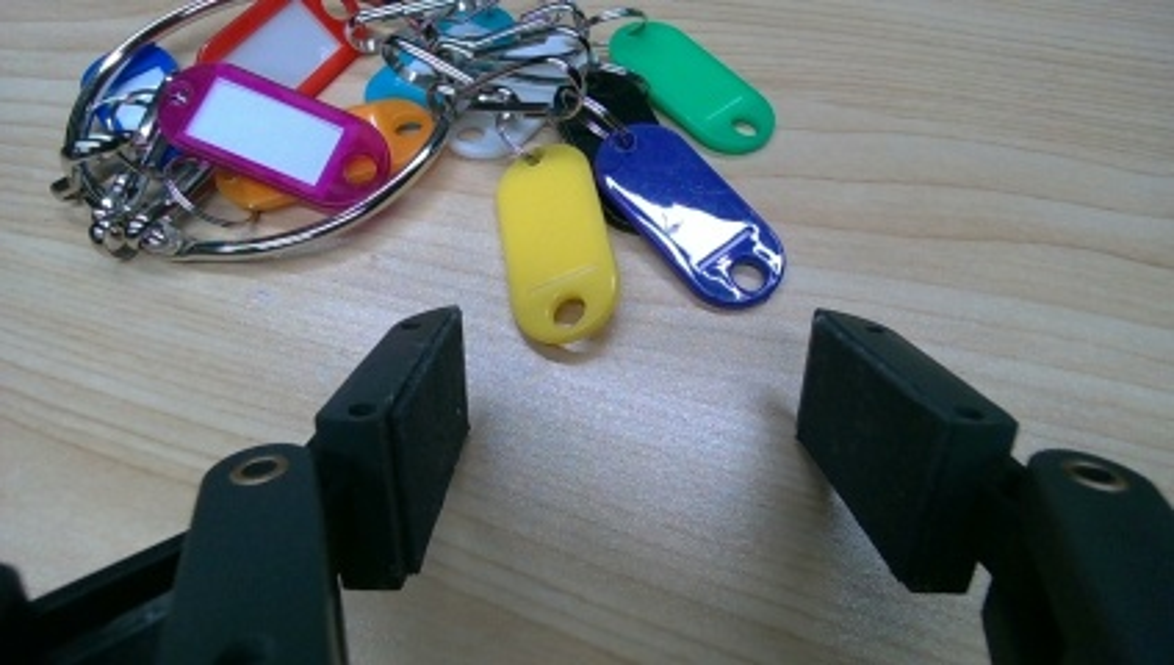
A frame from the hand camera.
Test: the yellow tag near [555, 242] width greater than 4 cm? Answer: nope
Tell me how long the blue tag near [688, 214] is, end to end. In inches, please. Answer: 1.9 in
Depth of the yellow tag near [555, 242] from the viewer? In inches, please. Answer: 4.7 in
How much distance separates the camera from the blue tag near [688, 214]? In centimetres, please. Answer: 12.3 cm
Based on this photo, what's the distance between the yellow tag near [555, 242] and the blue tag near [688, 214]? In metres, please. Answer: 0.028 m
